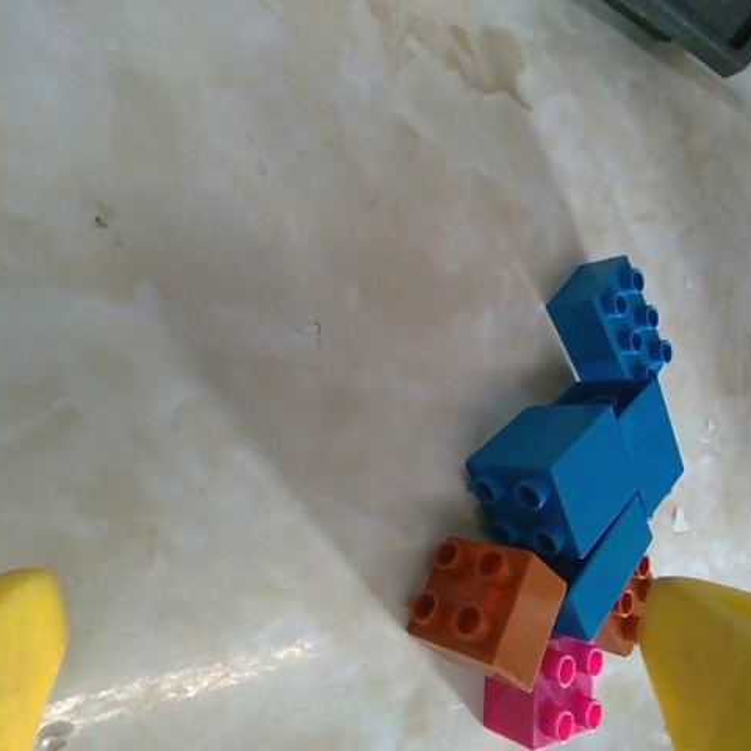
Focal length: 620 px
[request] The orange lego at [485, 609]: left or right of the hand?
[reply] right
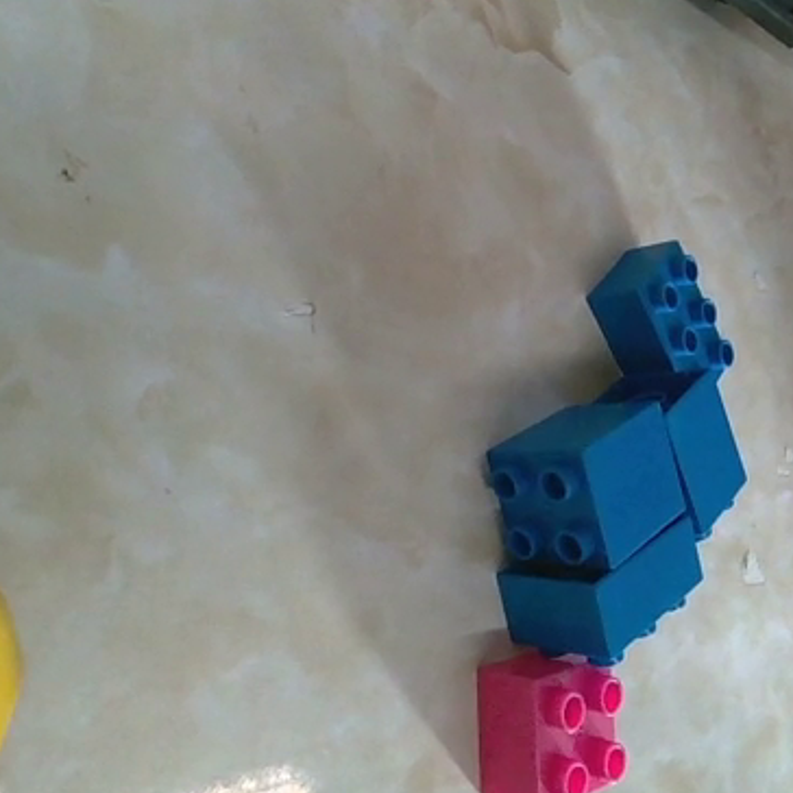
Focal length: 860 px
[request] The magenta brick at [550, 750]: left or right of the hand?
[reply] right
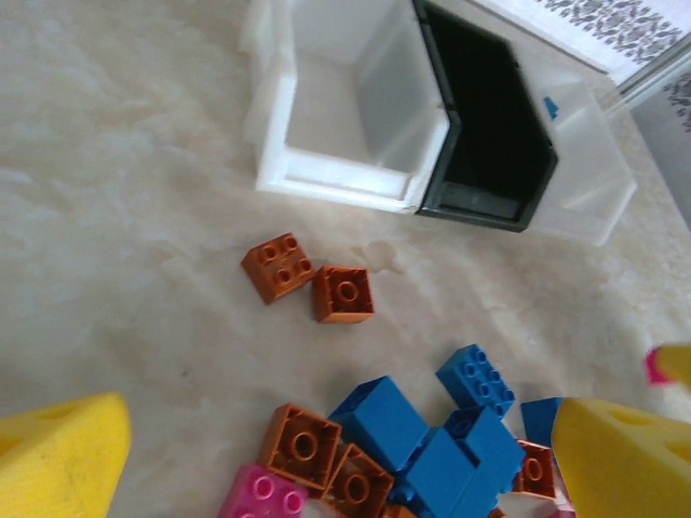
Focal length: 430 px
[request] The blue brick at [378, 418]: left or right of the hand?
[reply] right
